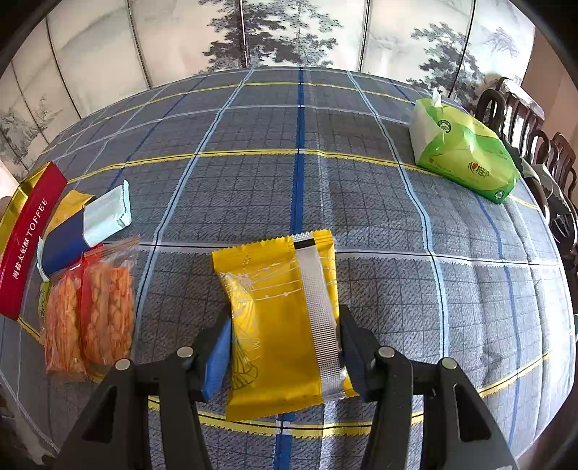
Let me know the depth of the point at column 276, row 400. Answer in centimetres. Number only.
8.7
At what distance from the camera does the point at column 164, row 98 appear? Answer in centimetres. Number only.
31.1
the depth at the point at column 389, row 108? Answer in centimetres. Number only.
26.5
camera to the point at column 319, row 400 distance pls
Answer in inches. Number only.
3.4
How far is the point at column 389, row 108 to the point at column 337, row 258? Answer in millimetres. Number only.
287
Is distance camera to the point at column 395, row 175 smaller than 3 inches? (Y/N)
N
